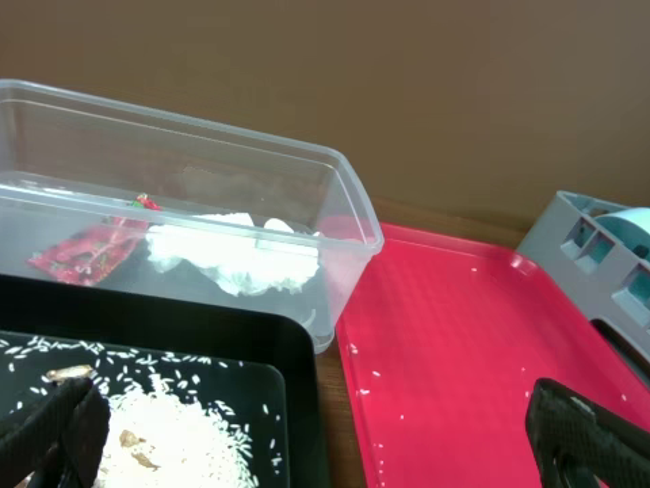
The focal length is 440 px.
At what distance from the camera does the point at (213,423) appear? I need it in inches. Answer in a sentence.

Along the camera's viewing axis, the point at (213,423) is 11 inches out.

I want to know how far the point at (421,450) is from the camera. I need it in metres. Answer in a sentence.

The range from the camera to the point at (421,450) is 0.30 metres.

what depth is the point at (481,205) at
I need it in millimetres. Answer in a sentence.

Relative to the camera, the point at (481,205) sits at a depth of 688 millimetres.

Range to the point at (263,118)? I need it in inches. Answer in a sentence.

The camera is separated from the point at (263,118) by 23 inches.

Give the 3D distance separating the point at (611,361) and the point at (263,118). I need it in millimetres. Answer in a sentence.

The 3D distance between the point at (611,361) and the point at (263,118) comes to 482 millimetres.

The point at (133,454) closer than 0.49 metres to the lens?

Yes

